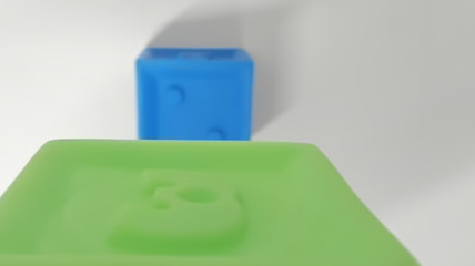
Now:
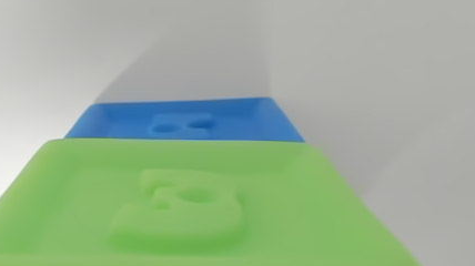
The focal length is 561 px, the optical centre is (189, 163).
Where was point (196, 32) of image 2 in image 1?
[204, 11]
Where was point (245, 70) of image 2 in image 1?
[229, 32]
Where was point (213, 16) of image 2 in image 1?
[213, 2]
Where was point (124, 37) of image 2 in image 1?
[165, 11]
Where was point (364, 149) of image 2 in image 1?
[293, 80]
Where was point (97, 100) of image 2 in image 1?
[148, 45]
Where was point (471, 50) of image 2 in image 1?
[350, 27]
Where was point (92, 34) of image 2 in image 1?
[148, 9]
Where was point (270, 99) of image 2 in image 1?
[242, 49]
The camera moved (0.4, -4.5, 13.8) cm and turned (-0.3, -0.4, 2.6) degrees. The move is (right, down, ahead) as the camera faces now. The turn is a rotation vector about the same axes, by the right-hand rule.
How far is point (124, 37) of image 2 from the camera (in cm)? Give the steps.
In image 1: (165, 11)
Lens distortion: small
With the camera's turn undone = (165, 11) rotated by (0.3, 0.4, -2.6) degrees = (162, 9)
Disparity in x = 162 - 124 = 38 px
Pixels from centre = 162 - 189 = -27 px
Depth = (focal length * move right - pixels from centre * move ahead) / disparity = (561 * 0.4 - (-27) * 13.8) / 38 = (224.4 - (-372.6)) / 38 = 597 / 38 = 15.7 cm
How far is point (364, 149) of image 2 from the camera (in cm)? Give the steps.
In image 1: (293, 80)
Lens distortion: small
With the camera's turn undone = (293, 80) rotated by (0.3, 0.4, -2.6) degrees = (293, 72)
Disparity in y = 72 - 149 = -77 px
Pixels from centre = 72 - 163 = -91 px
Depth = (focal length * move down - pixels from centre * move ahead) / disparity = (561 * (-4.5) - (-91) * 13.8) / (-77) = (-2524.5 - (-1255.8)) / (-77) = -1268.7 / (-77) = 16.5 cm
